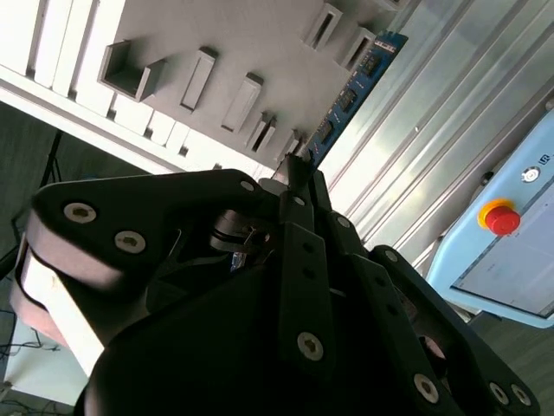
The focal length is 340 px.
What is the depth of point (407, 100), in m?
0.34
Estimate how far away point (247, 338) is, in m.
0.07
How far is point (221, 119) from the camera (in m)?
0.34
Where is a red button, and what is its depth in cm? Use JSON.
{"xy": [503, 220], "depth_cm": 33.5}
